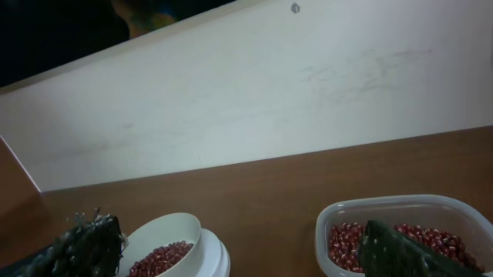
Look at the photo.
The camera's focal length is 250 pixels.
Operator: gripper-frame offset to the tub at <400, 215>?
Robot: Right: 7.3 inches / down: 5.3 inches / forward: 6.3 inches
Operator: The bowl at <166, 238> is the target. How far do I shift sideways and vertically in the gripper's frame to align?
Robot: Left: 4.7 inches / down: 8.8 inches
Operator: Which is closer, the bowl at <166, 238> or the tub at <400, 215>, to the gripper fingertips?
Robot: The tub
